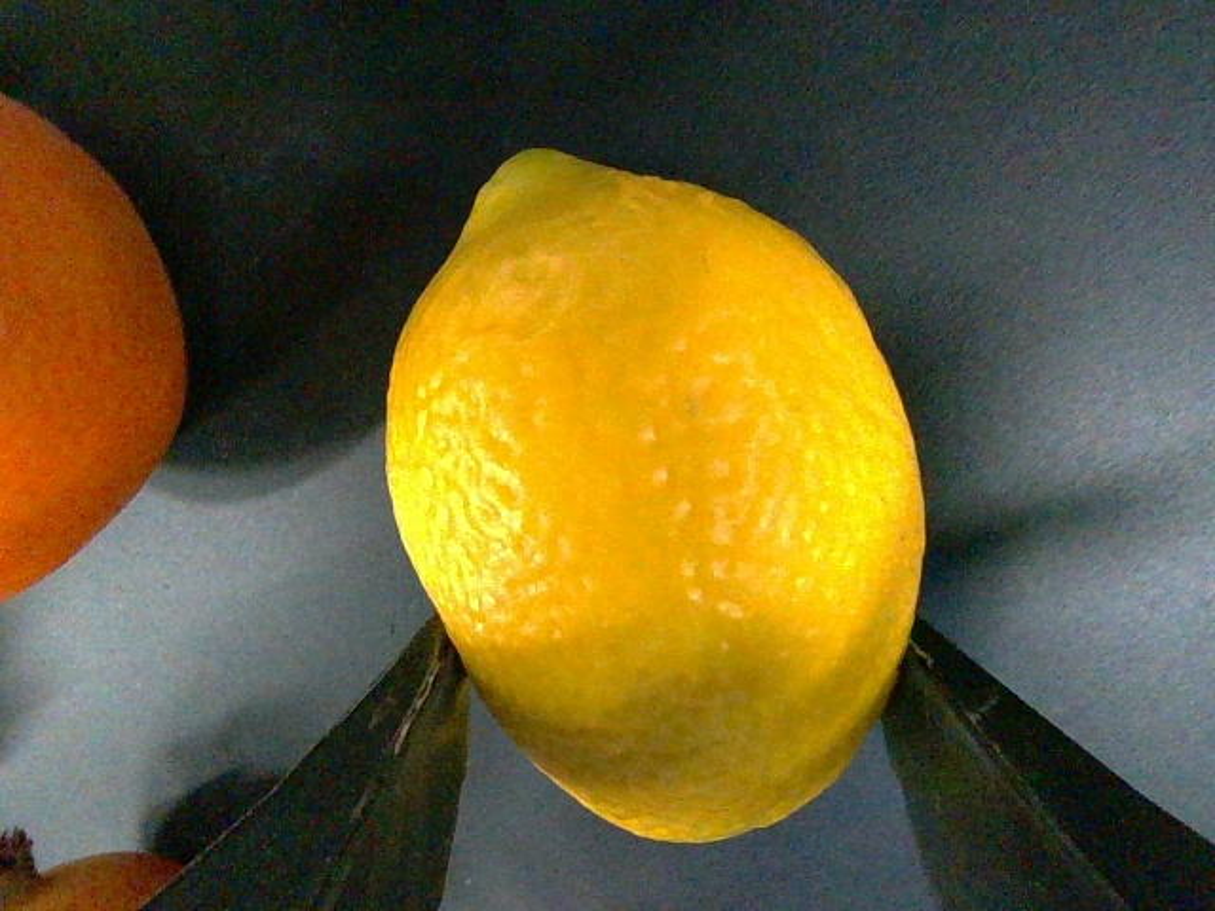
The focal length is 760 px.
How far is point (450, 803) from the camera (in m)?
0.084
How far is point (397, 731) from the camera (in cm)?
7.2
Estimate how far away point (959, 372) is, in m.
0.109
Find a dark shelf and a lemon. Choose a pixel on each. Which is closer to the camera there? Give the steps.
Dark shelf: pixel (1064, 249), depth ≈ 10.1 cm
Lemon: pixel (654, 492), depth ≈ 6.9 cm
Compare the depths: 6.9 < 10.1
Closer to the camera: lemon
